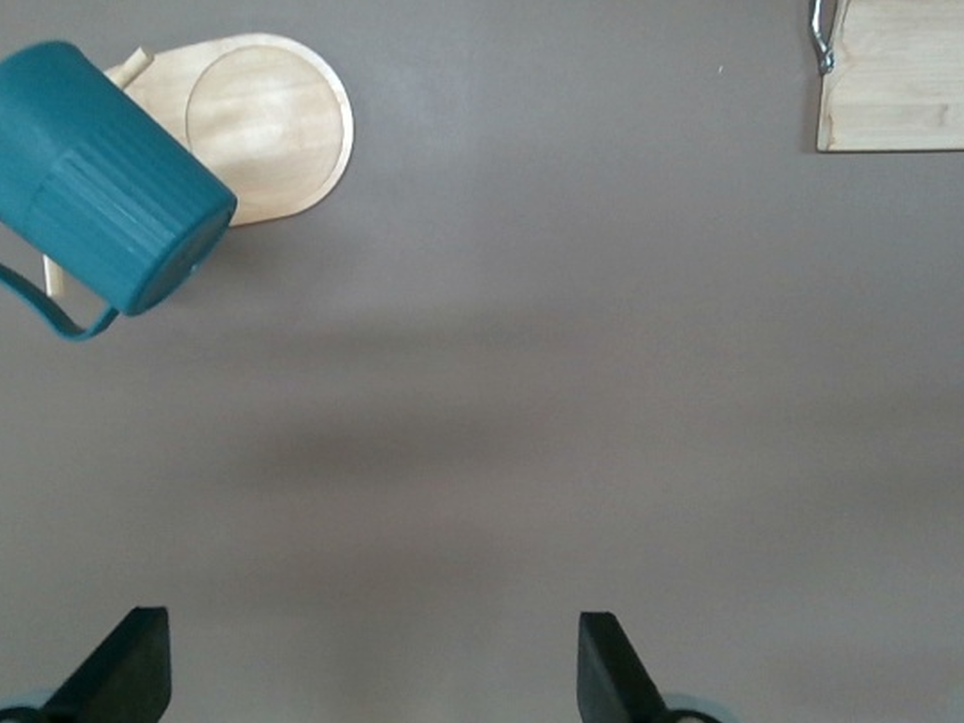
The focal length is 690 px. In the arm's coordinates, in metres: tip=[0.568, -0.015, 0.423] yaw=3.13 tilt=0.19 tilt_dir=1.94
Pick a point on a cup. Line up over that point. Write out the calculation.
Cup: pixel (52, 150)
Spot straight below the gripper: (371, 298)
Gap right in the picture ≈ -0.126 m
Gap up in the picture ≈ 0.114 m
Picture right, in the arm's axes = (cos(yaw), sin(yaw)) = (cos(3.13), sin(3.13)) = (-1.000, 0.012)
Picture up, in the arm's axes = (-sin(yaw), cos(yaw)) = (-0.012, -1.000)
Move = gap right × picture right + gap up × picture up = -0.126 × (-1.000, 0.012) + 0.114 × (-0.012, -1.000) = (0.125, -0.116) m
New position = tip + move = (0.568, -0.015) + (0.125, -0.116) = (0.693, -0.131) m
Length of the move = √(0.125² + (-0.116)²) = 0.171 m
Lined up before moving (within 0.02 m)? 0.171 ≥ 0.02, so no
